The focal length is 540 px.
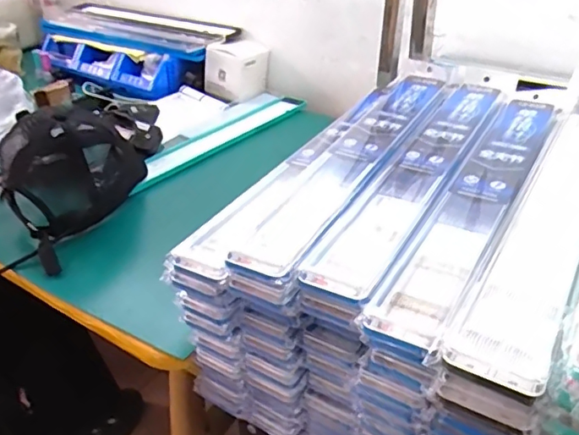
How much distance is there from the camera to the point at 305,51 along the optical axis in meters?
1.08

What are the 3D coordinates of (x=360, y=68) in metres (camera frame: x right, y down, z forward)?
(0.131, -0.276, 0.993)

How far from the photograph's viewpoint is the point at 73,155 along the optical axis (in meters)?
0.84

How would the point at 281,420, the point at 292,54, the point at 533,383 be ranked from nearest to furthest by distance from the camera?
the point at 533,383 < the point at 281,420 < the point at 292,54

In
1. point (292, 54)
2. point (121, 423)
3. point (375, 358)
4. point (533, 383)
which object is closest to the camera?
point (533, 383)

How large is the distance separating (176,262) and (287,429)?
0.19 metres

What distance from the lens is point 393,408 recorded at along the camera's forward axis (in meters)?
0.40

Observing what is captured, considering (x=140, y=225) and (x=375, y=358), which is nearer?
(x=375, y=358)

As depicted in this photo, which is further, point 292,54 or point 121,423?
point 121,423

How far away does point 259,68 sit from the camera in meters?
1.13

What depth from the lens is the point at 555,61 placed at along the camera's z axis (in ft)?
2.63

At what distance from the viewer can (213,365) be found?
20.24 inches

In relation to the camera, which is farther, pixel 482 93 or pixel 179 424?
pixel 179 424

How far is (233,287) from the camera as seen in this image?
43.0 cm

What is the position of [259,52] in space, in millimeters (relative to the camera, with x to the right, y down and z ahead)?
(-62, -345, 1124)

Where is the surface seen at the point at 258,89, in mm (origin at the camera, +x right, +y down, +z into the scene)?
(-66, -270, 1134)

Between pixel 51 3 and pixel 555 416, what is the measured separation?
1.65m

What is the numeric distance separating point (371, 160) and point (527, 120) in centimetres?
20.4

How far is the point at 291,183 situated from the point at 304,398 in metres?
0.20

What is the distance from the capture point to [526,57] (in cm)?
82.1

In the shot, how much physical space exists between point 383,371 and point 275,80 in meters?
0.87

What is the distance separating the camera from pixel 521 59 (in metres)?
0.82

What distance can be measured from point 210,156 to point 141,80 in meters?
0.35
